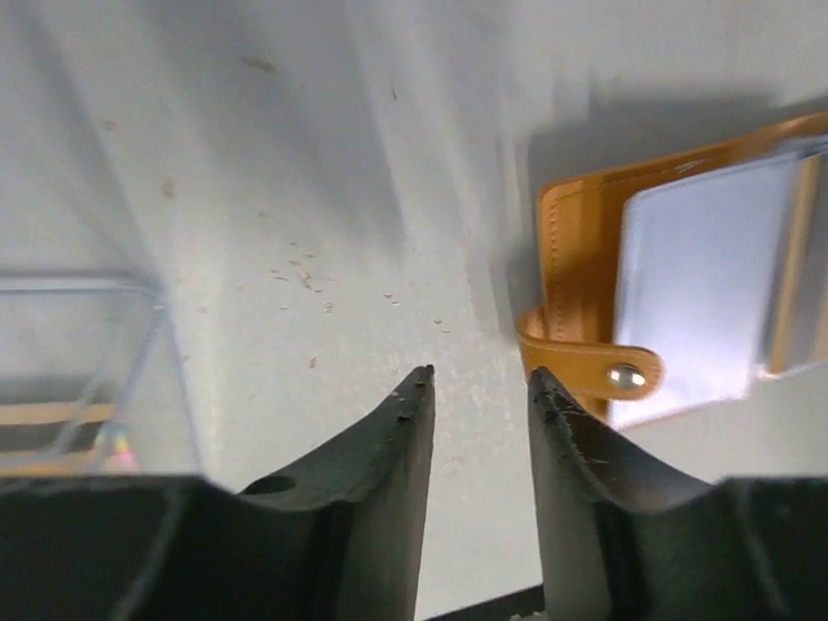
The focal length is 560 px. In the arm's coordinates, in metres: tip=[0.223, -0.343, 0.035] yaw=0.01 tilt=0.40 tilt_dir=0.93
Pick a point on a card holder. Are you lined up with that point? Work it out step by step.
Card holder: at (822, 149)
Spot straight below the gripper: (456, 322)
Offset right in the image ≈ 0.117 m
Offset up in the image ≈ 0.046 m
Image right, in the arm's axes = (cos(yaw), sin(yaw)) = (cos(0.01), sin(0.01)) = (1.000, 0.010)
Image up, in the arm's axes = (-sin(yaw), cos(yaw)) = (-0.010, 1.000)
Move = offset right × image right + offset up × image up = 0.117 × (1.000, 0.010) + 0.046 × (-0.010, 1.000) = (0.117, 0.047) m
Target = tip + move = (0.223, -0.343) + (0.117, 0.047) = (0.340, -0.296) m
Distance to move = √(0.117² + 0.047²) = 0.126 m
Lined up (within 0.02 m)? 0.126 ≥ 0.02, so no
